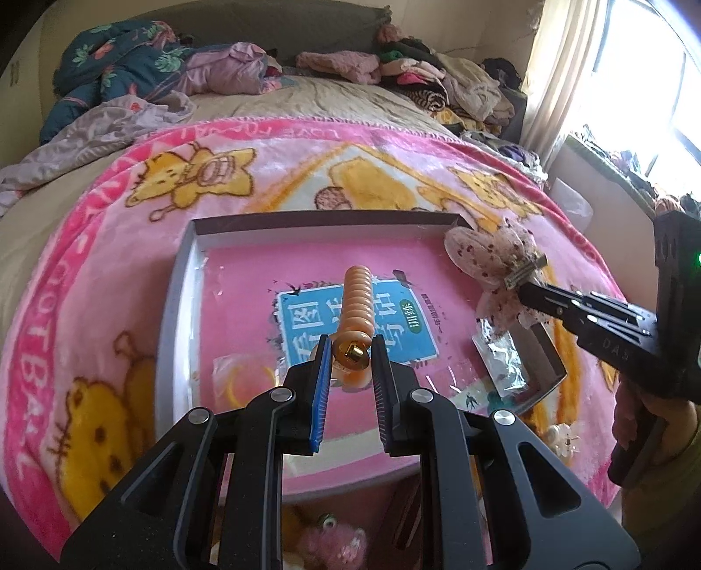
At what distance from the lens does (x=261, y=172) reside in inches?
14.08

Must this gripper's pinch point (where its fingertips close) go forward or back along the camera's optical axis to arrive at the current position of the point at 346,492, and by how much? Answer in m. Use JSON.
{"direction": "back", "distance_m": 0.025}

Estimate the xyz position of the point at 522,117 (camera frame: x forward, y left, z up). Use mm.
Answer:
(1298, -1157, 1089)

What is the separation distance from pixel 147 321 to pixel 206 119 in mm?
654

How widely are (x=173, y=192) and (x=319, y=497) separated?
0.373m

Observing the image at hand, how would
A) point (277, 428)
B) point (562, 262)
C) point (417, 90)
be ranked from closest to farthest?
1. point (277, 428)
2. point (562, 262)
3. point (417, 90)

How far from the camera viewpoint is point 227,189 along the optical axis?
31.6 cm

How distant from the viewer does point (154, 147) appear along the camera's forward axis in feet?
1.130

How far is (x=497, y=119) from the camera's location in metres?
1.345

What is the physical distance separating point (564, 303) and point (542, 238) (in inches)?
13.65

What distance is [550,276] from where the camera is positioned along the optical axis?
33.3cm

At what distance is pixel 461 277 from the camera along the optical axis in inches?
11.11

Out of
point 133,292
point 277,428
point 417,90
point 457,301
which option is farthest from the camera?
point 417,90

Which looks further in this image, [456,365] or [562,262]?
[562,262]

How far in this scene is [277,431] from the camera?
63mm

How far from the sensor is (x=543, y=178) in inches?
42.59

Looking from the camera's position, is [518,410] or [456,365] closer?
[518,410]

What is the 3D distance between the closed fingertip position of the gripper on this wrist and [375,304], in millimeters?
104

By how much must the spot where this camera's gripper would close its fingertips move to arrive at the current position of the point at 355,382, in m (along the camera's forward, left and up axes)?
(0.001, -0.003, -0.017)

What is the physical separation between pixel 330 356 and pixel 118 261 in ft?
0.857

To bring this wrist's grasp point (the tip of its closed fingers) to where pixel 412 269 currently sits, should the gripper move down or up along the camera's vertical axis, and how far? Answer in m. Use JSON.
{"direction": "up", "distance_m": 0.045}

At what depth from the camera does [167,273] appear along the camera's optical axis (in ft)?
0.694

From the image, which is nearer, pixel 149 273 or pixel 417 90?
pixel 149 273

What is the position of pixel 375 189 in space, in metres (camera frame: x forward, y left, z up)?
(0.378, -0.037, 0.131)

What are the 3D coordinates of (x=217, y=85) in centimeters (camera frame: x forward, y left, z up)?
(76.7, 52.7, 77.1)

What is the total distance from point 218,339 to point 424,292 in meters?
0.189

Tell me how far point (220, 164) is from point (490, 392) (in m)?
0.454
